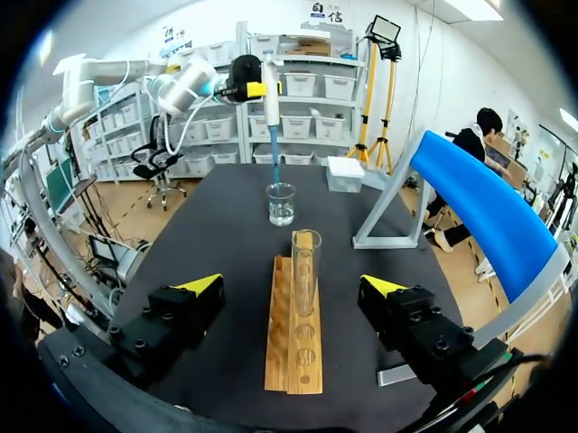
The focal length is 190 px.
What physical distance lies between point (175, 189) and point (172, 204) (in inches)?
7.75

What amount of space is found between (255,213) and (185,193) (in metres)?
1.81

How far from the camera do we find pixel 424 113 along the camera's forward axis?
1.83m

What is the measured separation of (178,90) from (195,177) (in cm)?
212.2

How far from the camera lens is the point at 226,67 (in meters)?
1.60

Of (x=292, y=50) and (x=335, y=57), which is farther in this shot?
(x=335, y=57)

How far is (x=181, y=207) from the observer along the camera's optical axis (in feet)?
1.62

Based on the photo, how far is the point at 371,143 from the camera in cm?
215.9

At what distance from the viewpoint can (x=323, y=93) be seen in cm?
171.6

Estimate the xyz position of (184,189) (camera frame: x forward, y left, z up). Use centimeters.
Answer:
(201.0, 128.7, 24.8)

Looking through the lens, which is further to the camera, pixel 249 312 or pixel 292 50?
pixel 292 50

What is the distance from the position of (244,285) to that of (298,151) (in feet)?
6.41

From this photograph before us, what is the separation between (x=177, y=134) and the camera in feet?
5.90

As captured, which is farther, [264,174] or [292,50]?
[292,50]

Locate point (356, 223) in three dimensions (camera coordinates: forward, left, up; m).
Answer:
(0.456, -0.158, -0.031)

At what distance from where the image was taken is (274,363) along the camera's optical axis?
0.645 ft

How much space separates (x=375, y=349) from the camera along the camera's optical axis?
8.46 inches
